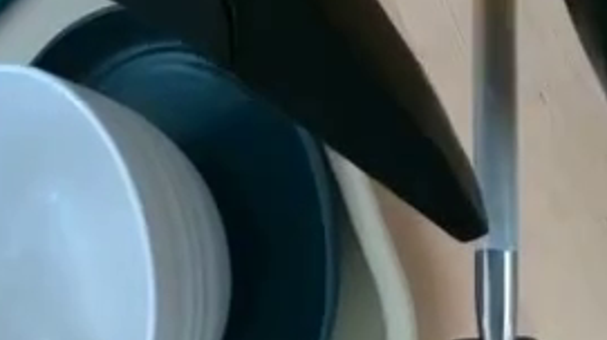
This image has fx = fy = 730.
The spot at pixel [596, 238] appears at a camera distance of 0.220m.
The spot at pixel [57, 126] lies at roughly 0.283m from the camera.
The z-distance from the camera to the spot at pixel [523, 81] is 0.238m.
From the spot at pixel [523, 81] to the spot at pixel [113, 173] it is 0.158m.
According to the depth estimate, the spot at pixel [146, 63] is 0.305m from the camera.
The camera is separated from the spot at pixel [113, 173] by 0.292m.
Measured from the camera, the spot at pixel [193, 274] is 0.239m away.
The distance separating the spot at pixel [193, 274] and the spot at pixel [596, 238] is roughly 0.130m.
